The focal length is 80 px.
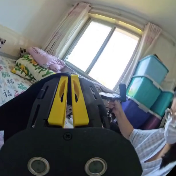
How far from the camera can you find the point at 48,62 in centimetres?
130.5

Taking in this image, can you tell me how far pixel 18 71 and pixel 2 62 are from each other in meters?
0.429

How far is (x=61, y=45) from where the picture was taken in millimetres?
1766

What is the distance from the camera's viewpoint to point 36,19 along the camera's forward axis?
4.153 ft

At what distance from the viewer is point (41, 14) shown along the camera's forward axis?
1254 mm

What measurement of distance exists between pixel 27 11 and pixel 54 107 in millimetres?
2380

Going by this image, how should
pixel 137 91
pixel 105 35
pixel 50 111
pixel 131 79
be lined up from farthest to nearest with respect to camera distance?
pixel 105 35
pixel 131 79
pixel 137 91
pixel 50 111

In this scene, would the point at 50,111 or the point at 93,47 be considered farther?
the point at 93,47

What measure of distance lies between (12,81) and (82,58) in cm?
163.1

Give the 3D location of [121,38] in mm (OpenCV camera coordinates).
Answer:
(885, -1137, 1644)

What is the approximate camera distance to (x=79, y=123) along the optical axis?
67 mm

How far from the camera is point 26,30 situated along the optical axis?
1.269 metres

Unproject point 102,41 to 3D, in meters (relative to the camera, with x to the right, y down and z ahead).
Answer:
(0.404, -1.109, 1.784)

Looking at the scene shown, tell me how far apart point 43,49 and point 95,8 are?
195.6 cm

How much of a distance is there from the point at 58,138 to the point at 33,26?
8.062 feet

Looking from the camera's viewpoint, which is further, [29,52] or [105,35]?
[105,35]

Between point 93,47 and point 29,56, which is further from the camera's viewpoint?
point 93,47

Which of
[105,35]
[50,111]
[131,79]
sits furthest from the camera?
[105,35]

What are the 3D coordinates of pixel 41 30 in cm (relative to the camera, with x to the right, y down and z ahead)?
(-126.5, -159.1, 159.1)

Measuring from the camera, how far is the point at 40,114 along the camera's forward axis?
0.063 metres

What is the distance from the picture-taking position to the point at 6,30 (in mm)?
811

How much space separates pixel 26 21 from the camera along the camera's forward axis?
3.569 ft

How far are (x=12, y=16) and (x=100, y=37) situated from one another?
2.234m
